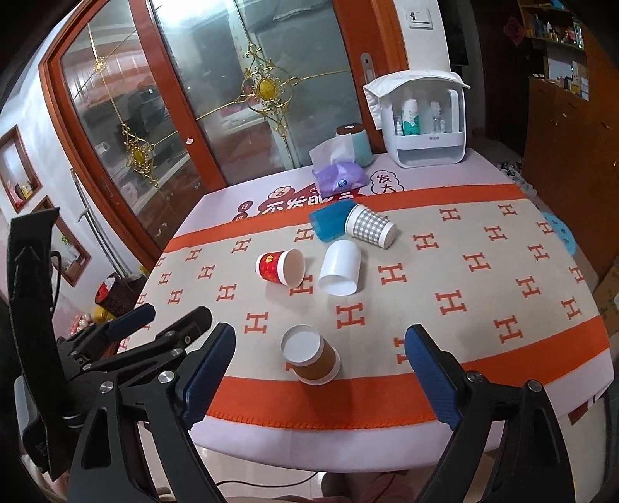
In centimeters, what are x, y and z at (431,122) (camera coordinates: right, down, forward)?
(34.6, -44.4, 58.0)

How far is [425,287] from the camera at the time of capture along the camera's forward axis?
1.294 feet

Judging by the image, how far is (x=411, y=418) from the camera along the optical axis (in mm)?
259

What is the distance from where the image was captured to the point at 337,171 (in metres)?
0.633

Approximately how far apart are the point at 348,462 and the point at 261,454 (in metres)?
0.131

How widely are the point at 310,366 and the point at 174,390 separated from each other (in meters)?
0.238

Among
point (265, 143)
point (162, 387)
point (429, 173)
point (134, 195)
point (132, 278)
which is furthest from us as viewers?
point (132, 278)

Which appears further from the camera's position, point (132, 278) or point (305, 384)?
point (132, 278)

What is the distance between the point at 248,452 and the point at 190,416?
31.9 centimetres

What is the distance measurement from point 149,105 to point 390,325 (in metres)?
1.349

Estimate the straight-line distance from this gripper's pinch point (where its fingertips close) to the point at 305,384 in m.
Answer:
0.252

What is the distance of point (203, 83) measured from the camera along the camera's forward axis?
61.0 centimetres

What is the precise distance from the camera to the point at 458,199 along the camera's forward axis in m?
0.530

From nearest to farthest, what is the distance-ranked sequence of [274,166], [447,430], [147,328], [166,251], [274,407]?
[447,430] → [274,407] → [147,328] → [166,251] → [274,166]

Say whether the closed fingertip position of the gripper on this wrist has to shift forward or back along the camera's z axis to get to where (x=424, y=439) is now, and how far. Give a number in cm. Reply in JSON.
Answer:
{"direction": "forward", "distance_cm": 10.4}

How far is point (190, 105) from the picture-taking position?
670 millimetres

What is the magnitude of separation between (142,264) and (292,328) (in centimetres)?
150.5

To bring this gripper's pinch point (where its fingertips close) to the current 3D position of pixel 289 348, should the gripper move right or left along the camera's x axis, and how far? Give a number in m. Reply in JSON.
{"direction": "left", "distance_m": 0.040}

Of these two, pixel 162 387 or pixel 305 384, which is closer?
pixel 162 387

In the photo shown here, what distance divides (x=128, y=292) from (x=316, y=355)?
1645mm

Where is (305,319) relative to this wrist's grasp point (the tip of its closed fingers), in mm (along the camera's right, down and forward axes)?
(-27, 59, 284)

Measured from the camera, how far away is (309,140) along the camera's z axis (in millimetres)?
828

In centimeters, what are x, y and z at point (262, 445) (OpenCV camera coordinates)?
(-8.7, 27.1, 27.6)

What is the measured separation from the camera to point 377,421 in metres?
0.271

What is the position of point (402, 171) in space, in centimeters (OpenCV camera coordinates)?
(26.0, -29.8, 67.7)

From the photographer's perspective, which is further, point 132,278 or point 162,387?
point 132,278

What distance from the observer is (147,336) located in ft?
1.551
